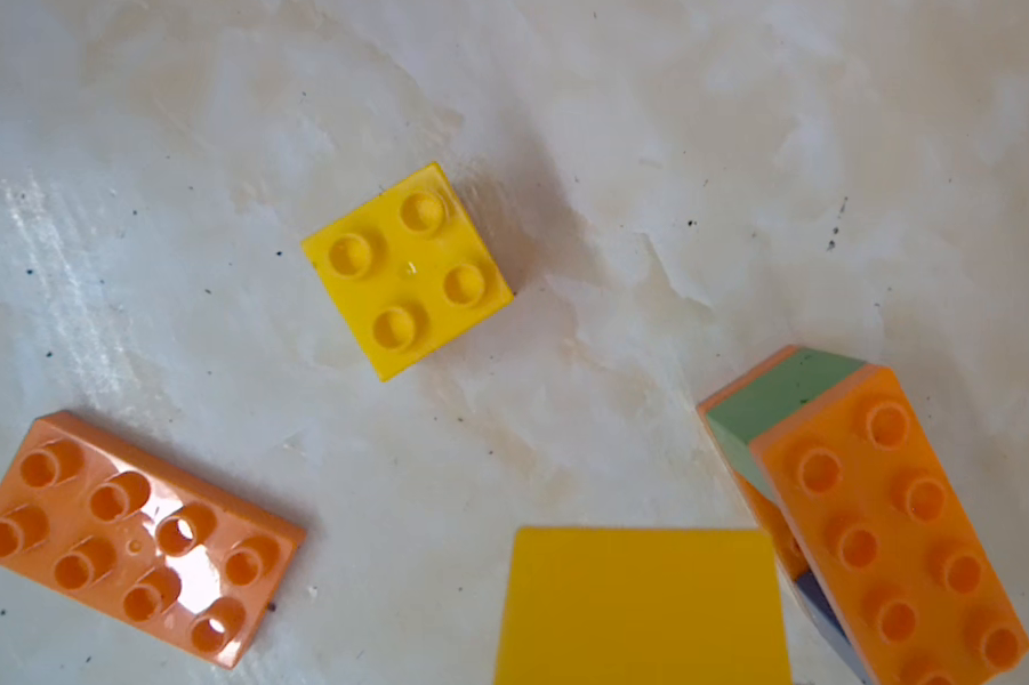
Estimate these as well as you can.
**Question:** With y measured upward from the image's bottom edge, is the y of the orange brick seen at (104, 522) greater than the y of the yellow lego brick seen at (401, 260)? Format: JSON
**Answer:** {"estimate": "no"}

**Question:** Which side of the orange brick seen at (104, 522), right or left in the camera view, faces away from the yellow lego brick seen at (401, 260)? Format: JSON
**Answer:** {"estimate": "left"}

**Question:** If columns are counted from the image's left edge, is the orange brick seen at (104, 522)'s column number minus the yellow lego brick seen at (401, 260)'s negative or positive? Format: JSON
**Answer:** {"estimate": "negative"}

